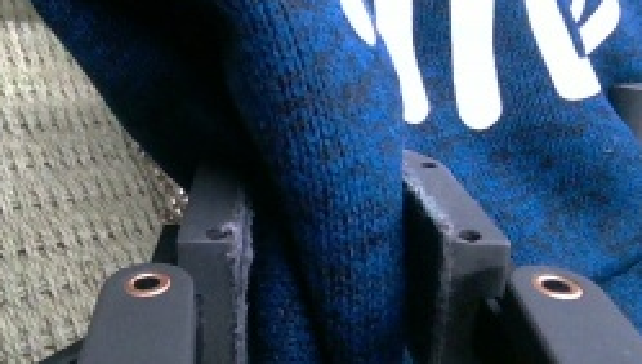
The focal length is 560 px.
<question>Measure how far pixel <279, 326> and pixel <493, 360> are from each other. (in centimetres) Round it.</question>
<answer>About 3 centimetres</answer>
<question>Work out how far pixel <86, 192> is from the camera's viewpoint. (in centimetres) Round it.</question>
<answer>About 31 centimetres</answer>
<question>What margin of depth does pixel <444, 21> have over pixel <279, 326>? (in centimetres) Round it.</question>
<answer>About 6 centimetres</answer>
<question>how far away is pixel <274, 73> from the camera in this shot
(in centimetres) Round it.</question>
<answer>About 8 centimetres</answer>
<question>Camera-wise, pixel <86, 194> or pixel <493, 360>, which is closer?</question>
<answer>Pixel <493, 360></answer>
